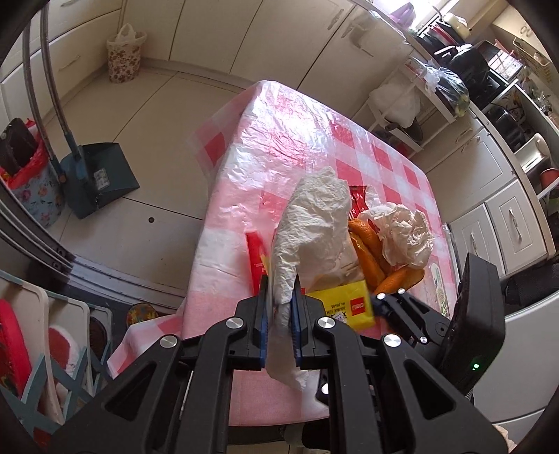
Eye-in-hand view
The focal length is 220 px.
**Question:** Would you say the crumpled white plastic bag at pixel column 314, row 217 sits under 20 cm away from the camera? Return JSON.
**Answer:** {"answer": true}

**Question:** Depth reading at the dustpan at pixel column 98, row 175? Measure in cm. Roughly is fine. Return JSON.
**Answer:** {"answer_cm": 52}

